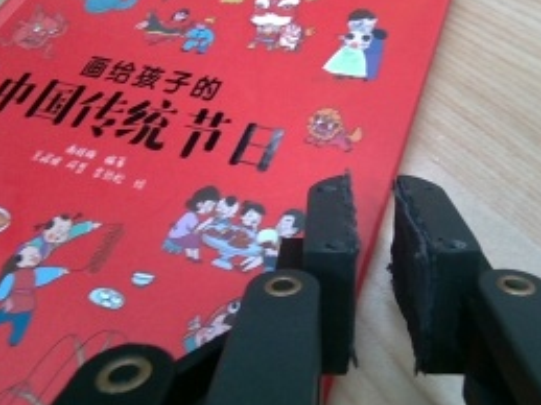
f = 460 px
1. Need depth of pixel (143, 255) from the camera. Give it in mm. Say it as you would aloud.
One hundred twenty-seven millimetres
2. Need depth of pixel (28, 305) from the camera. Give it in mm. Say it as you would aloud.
One hundred twenty-eight millimetres
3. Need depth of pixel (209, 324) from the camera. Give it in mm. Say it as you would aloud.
One hundred thirteen millimetres
